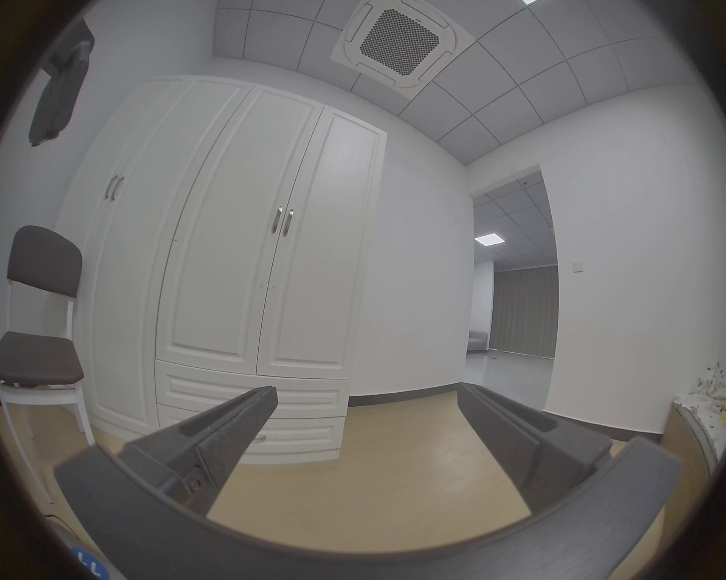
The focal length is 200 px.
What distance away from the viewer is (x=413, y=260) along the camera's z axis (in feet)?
5.629

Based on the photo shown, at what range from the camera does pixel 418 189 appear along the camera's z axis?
1797 mm

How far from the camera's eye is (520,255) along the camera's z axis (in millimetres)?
4601

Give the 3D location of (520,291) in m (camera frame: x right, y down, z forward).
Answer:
(4.770, 0.038, 4.966)

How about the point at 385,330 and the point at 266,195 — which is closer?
the point at 266,195

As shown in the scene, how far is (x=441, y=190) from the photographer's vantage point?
77.78 inches

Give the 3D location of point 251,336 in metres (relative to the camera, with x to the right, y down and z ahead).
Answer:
(-0.410, 0.169, 0.651)

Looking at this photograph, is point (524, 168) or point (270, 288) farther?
point (524, 168)

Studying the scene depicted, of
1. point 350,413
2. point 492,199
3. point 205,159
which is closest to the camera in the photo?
point 205,159

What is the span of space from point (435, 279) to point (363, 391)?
1205mm

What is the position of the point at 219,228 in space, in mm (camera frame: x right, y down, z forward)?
(-532, -228, 606)

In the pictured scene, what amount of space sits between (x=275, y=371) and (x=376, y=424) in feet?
2.903

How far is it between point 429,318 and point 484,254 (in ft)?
14.903

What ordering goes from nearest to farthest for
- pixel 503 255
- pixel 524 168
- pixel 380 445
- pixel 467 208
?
pixel 380 445
pixel 524 168
pixel 467 208
pixel 503 255

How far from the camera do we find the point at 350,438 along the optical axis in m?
0.983

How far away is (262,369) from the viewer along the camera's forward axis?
26.02 inches

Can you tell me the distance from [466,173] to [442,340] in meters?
2.276

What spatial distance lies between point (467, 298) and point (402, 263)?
1014 mm

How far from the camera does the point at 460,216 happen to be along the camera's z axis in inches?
82.66

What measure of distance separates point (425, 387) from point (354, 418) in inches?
33.71

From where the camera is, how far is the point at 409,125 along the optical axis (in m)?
1.859

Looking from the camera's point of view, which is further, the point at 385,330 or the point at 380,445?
the point at 385,330

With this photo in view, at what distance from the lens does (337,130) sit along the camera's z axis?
0.830m
